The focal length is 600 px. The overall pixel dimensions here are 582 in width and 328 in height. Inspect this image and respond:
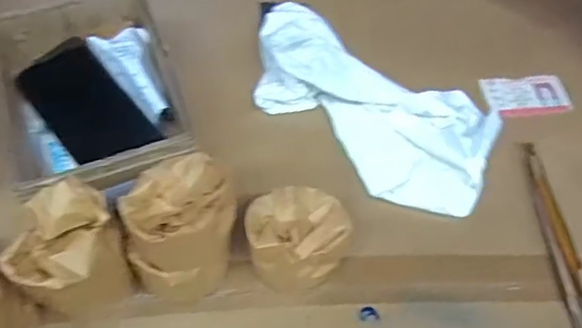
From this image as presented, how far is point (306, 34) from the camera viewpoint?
0.64 meters

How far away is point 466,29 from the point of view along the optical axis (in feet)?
2.44

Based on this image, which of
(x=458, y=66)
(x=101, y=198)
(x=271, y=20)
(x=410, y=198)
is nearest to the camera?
(x=101, y=198)

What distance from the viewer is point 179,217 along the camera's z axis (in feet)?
1.42

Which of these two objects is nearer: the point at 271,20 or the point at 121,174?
the point at 121,174

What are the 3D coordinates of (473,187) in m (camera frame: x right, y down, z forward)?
(0.174, 0.023, 0.577)

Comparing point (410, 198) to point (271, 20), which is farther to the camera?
point (271, 20)

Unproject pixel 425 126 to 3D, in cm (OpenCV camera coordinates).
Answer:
(13.7, -3.8, 61.7)

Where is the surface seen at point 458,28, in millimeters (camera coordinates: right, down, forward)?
(207, -167, 746)

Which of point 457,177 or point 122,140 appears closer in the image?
point 457,177

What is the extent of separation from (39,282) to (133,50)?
0.830 ft

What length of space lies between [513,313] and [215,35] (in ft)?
1.39

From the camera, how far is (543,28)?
729mm

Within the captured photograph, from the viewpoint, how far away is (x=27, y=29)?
56.7cm

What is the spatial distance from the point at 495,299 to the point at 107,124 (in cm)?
56.7

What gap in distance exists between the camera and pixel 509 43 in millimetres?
728

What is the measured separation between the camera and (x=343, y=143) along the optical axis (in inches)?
23.87

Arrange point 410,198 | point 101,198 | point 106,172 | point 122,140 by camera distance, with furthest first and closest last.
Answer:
1. point 122,140
2. point 410,198
3. point 106,172
4. point 101,198

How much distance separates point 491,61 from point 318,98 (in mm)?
248

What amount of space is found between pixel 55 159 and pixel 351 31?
1.333 feet

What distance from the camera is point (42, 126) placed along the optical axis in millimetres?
583

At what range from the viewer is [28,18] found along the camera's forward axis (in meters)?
0.56

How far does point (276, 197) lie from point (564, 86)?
1.248 feet
